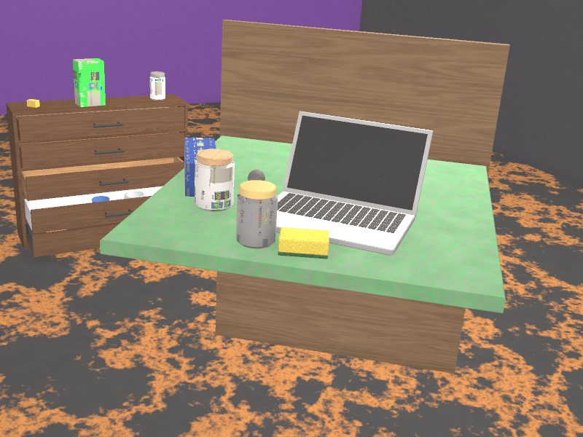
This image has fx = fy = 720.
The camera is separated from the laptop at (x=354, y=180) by 1.56 meters.
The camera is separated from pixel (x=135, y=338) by 2.26 meters.
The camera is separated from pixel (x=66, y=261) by 2.74 meters.
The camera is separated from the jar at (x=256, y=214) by 1.31 meters.
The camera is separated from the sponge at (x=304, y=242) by 1.31 meters.
